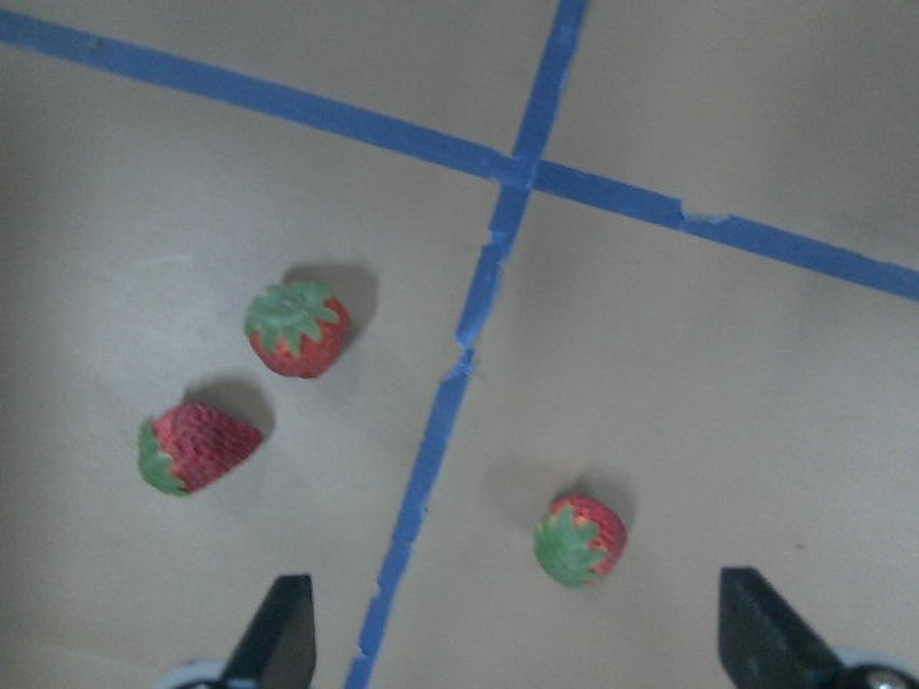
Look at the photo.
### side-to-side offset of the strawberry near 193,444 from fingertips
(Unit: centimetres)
10.1 cm left.

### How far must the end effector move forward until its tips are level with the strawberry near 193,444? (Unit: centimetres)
5.9 cm.

